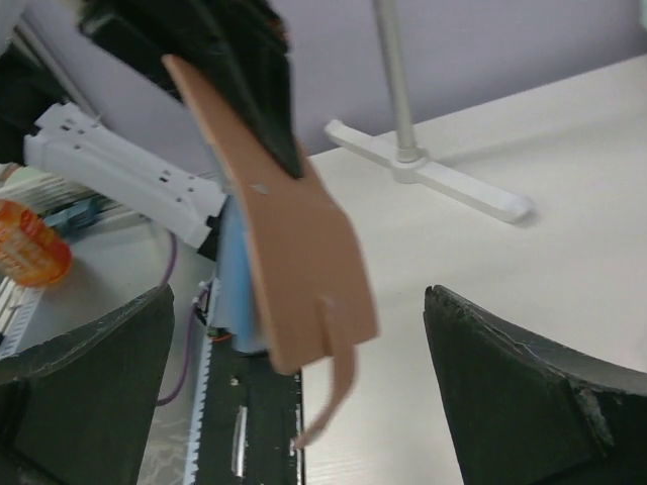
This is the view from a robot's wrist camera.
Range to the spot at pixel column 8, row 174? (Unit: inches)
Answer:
35.2 in
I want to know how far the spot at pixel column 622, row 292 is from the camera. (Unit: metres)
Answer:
0.439 m
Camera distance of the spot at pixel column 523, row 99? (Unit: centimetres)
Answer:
68.1 cm
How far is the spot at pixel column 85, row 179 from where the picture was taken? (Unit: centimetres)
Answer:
43.4 cm
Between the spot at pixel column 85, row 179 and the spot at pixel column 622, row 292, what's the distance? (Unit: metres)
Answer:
0.547 m
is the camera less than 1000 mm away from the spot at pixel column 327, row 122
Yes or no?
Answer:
Yes
